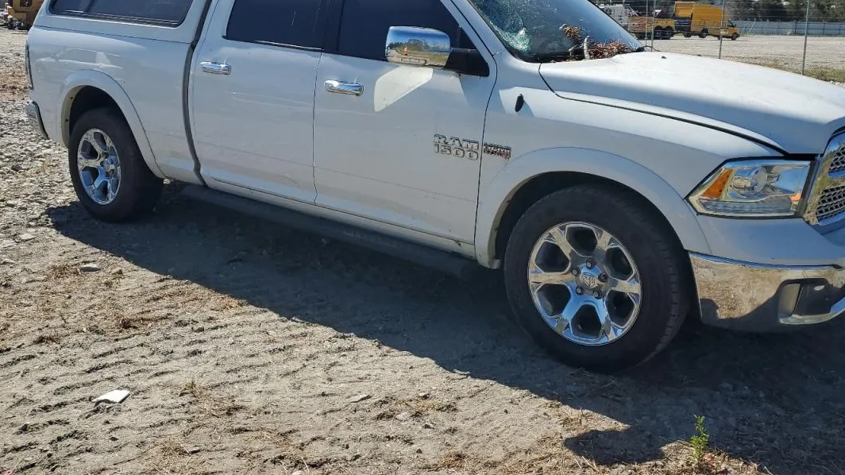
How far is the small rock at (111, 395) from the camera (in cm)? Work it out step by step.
Edges: (93, 402), (130, 393)
Real span ≈ 16.5 cm
Span in pixels = √((130 - 93)² + (402 - 393)²) = 38 px
Focal length ≈ 770 px
Distance = focal length × real span / span in pixels = 770 × 16.5 / 38 = 334.3 cm
